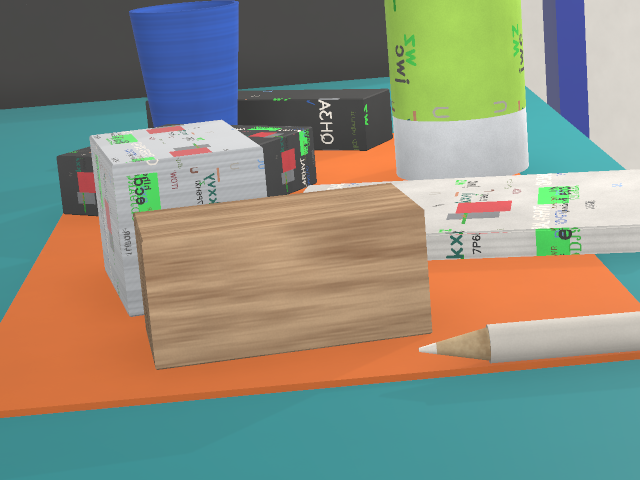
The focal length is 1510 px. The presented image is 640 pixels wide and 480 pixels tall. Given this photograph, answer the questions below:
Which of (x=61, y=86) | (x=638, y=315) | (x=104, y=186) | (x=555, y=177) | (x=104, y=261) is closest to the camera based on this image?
(x=638, y=315)

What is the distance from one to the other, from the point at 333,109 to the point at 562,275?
40.6cm

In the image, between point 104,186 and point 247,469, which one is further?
point 104,186

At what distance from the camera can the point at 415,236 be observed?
64.3cm

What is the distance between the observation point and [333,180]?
100.3 cm

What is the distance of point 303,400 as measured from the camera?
1.945ft

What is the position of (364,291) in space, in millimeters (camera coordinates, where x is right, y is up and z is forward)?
(19, -22, 644)

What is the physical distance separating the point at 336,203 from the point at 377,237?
0.033 meters

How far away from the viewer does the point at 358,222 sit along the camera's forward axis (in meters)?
0.637

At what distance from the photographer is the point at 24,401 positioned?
0.610 m

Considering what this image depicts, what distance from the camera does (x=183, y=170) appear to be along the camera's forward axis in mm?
710

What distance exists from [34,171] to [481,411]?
2.153 ft

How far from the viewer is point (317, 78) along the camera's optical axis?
1.512 meters

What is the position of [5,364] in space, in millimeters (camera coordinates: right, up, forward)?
(-138, -55, 662)

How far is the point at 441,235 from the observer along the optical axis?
2.537 ft

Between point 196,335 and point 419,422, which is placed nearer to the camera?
point 419,422

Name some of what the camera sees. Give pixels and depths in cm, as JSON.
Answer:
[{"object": "block", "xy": [282, 274], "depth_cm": 63.6}]

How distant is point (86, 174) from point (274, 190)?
0.119 m
